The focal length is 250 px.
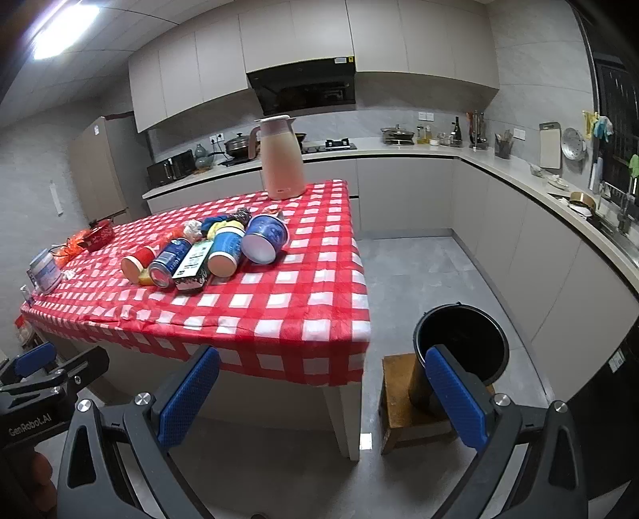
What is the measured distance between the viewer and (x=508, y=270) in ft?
3.981

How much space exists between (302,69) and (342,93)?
467 millimetres

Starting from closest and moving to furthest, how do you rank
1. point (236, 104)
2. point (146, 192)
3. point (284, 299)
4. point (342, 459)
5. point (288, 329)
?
point (288, 329) → point (284, 299) → point (342, 459) → point (236, 104) → point (146, 192)

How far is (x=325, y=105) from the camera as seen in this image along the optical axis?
1.915 m

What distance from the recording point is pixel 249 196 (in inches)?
32.71

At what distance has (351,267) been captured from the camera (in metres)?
0.402

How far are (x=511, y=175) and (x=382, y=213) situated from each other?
1162mm

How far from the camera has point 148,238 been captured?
25.52 inches

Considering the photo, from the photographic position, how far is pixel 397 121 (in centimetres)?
197.1

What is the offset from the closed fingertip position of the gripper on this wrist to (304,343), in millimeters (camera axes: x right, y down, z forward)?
(-23, 47, 164)

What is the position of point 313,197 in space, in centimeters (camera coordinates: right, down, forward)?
(-2.4, -23.5, 71.6)

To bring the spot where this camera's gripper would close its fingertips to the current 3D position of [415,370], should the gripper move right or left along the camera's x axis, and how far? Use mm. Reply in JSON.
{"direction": "right", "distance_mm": 228}

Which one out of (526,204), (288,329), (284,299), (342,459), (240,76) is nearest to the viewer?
(288,329)

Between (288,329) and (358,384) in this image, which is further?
(358,384)

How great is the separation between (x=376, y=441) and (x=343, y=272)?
2.892 feet

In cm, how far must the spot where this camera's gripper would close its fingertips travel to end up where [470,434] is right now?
8.8

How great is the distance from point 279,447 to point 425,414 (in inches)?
26.99

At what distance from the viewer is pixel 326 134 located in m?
2.121

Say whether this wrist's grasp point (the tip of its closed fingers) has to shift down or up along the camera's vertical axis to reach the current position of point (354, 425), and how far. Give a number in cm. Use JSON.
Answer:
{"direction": "down", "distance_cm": 31.5}

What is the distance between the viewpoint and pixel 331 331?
29.6cm

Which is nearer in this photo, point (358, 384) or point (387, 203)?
point (358, 384)

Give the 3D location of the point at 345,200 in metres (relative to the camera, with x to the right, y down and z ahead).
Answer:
(0.066, -0.210, 0.666)

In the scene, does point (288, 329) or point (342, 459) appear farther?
point (342, 459)

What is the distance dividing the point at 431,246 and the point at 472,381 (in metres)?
2.157

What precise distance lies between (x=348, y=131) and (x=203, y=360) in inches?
97.27

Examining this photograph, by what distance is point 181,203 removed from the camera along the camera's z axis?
201.8 cm

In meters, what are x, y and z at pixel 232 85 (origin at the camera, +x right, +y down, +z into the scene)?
(-0.761, -1.620, 1.530)
